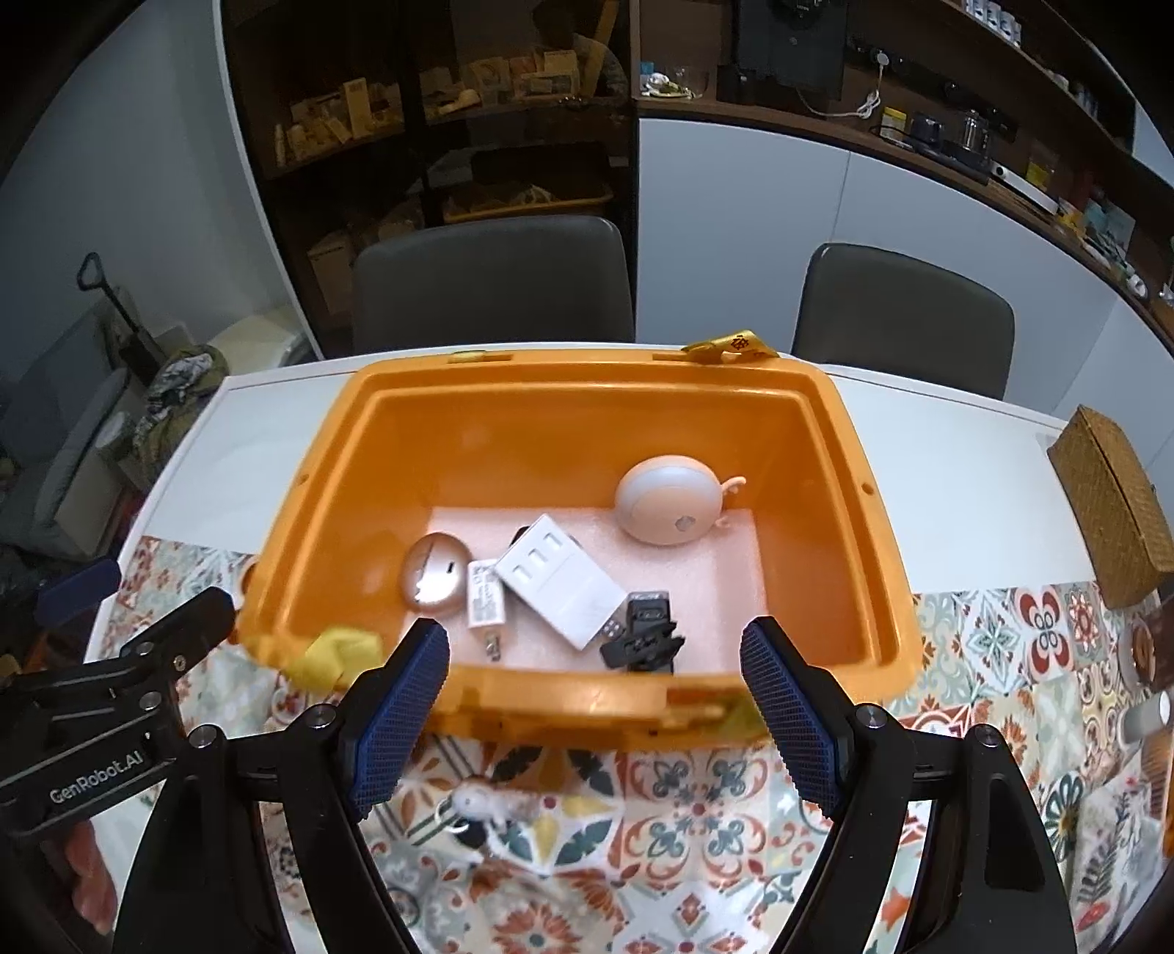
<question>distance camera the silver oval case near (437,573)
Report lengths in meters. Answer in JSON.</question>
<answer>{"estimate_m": 0.285}</answer>
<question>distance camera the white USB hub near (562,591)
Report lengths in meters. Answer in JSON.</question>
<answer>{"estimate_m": 0.273}</answer>
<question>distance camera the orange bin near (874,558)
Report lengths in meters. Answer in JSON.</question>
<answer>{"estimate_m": 0.168}</answer>
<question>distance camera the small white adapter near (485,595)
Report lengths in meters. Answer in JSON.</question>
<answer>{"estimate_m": 0.268}</answer>
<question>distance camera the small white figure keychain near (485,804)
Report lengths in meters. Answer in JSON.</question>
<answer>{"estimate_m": 0.215}</answer>
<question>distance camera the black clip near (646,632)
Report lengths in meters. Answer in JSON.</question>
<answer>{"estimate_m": 0.256}</answer>
